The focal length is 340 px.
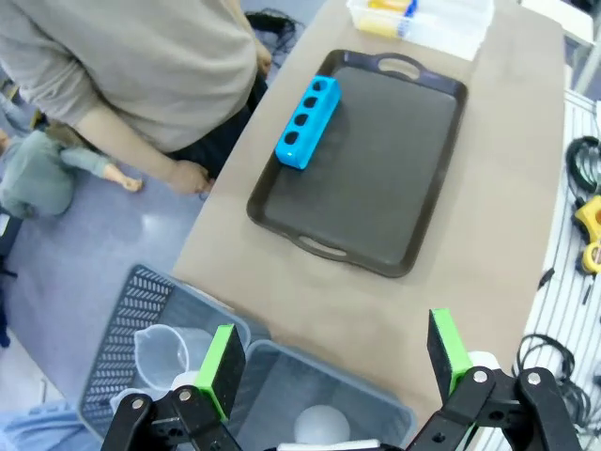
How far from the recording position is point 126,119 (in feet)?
1.948

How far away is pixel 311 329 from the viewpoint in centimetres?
51.9

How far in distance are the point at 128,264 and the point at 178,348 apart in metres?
1.370

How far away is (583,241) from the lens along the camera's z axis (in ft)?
1.871

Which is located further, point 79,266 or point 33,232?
point 33,232

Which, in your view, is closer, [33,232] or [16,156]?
[16,156]

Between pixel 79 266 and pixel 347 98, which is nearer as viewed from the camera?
pixel 347 98

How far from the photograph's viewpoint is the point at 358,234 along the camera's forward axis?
0.540 metres

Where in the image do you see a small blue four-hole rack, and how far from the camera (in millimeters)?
(308,121), 546 millimeters

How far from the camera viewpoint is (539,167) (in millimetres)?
506

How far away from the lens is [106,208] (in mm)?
1830

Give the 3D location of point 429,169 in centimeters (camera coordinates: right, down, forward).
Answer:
(21.4, -10.3, 54.3)

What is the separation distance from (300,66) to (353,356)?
57.0cm

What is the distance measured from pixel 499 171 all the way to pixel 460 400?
0.555 metres

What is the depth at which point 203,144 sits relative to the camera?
742mm

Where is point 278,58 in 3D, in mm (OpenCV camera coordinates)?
(-141, -1004, 1819)

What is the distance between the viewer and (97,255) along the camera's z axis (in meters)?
1.754

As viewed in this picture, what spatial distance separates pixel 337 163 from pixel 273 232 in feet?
0.532
